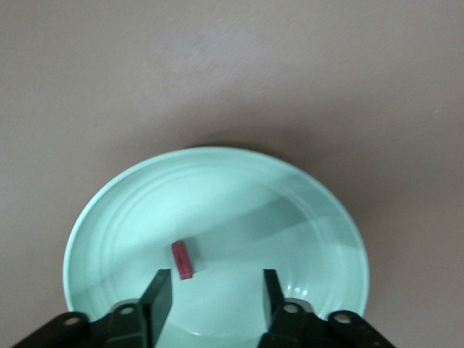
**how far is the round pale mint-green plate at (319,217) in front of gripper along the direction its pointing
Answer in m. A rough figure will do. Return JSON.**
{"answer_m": 0.02}

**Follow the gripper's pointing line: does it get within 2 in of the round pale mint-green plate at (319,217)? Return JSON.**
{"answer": false}

